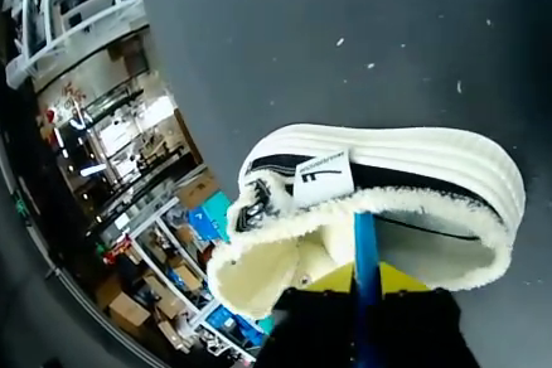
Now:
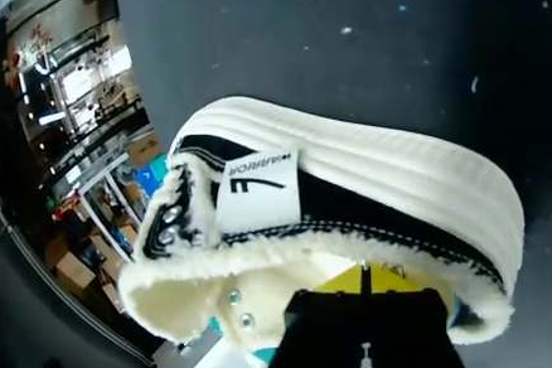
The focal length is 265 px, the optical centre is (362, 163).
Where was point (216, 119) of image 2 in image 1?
[280, 142]
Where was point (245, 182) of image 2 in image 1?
[312, 174]
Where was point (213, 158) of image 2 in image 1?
[283, 169]
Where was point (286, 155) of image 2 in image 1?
[340, 153]
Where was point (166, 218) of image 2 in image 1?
[250, 212]
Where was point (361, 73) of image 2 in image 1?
[385, 93]
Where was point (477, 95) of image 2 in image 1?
[463, 93]
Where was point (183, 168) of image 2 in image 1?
[256, 182]
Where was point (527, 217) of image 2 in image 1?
[525, 178]
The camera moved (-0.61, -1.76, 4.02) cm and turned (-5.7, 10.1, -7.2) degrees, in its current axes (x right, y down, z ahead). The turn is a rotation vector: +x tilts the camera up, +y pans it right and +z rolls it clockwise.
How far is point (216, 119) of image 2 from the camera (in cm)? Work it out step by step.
In image 1: (280, 142)
Lens distortion: too large to triangulate
Depth ≈ 13.6 cm
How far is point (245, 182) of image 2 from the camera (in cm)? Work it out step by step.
In image 1: (312, 174)
Lens distortion: too large to triangulate
Depth ≈ 9.4 cm
